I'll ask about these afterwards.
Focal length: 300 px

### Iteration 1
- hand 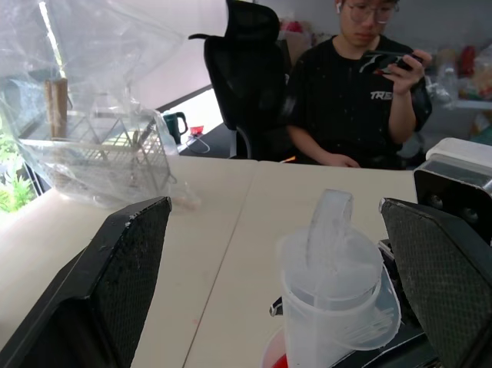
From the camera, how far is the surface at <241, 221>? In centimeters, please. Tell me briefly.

Around 48.8 centimeters.

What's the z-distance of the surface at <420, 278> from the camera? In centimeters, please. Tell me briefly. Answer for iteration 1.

Its depth is about 8.0 centimeters.

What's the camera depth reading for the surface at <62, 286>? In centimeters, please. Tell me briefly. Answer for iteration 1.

The camera is 5.8 centimeters from the surface at <62, 286>.


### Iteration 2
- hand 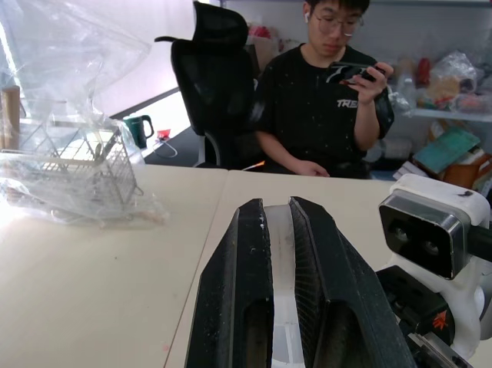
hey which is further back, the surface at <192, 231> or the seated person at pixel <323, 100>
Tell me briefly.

The farther one is the seated person at pixel <323, 100>.

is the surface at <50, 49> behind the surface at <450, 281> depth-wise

Yep


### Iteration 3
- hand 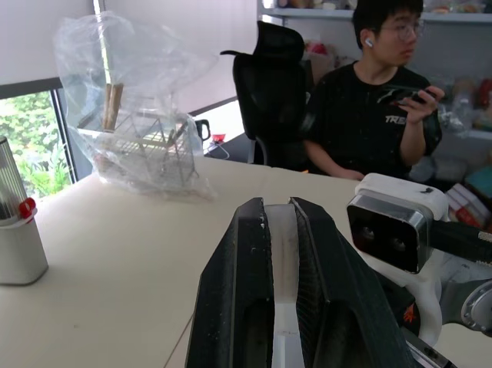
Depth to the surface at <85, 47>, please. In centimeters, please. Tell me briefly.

Roughly 47.1 centimeters.

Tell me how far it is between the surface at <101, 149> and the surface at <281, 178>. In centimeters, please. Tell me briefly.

I'd say 39.4 centimeters.

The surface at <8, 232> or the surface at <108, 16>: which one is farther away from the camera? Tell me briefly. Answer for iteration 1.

The surface at <8, 232> sits farther back.

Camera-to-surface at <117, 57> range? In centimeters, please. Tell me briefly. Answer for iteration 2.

Looks like 37.3 centimeters.

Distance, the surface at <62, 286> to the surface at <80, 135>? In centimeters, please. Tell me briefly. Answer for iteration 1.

Just about 41.7 centimeters.

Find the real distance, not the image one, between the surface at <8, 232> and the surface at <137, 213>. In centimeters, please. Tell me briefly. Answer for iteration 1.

Somewhere around 52.5 centimeters.

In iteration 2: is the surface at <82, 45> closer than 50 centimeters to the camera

Yep

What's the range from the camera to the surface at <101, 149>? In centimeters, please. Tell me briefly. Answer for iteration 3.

About 54.2 centimeters from the camera.

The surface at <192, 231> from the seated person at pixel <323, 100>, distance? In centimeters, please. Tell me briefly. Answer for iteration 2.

Estimated: 75.2 centimeters.

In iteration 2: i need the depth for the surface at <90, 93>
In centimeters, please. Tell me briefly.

The camera is 37.4 centimeters from the surface at <90, 93>.

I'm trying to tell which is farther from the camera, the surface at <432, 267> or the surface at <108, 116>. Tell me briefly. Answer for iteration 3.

That would be the surface at <108, 116>.

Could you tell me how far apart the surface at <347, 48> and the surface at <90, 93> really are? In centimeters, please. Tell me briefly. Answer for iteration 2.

My estimate is 94.2 centimeters.

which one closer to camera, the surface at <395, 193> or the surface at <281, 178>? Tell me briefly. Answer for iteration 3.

The surface at <395, 193> is closer to the camera.

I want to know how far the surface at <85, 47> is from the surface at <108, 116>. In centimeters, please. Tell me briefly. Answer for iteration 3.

approx 11.1 centimeters

